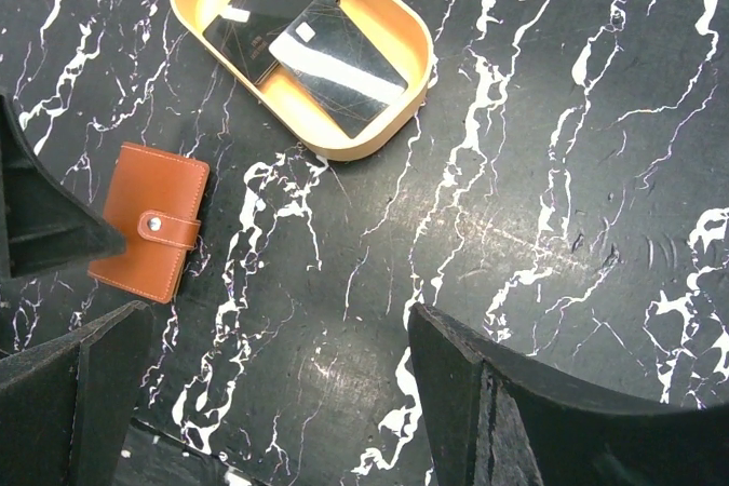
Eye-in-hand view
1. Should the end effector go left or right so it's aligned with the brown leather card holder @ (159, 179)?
left
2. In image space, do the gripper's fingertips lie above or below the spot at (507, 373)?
above
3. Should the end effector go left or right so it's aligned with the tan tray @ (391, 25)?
right
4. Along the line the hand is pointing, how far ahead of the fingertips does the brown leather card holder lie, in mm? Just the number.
180
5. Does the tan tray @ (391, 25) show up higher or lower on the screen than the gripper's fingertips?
higher
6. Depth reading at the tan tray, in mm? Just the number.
310
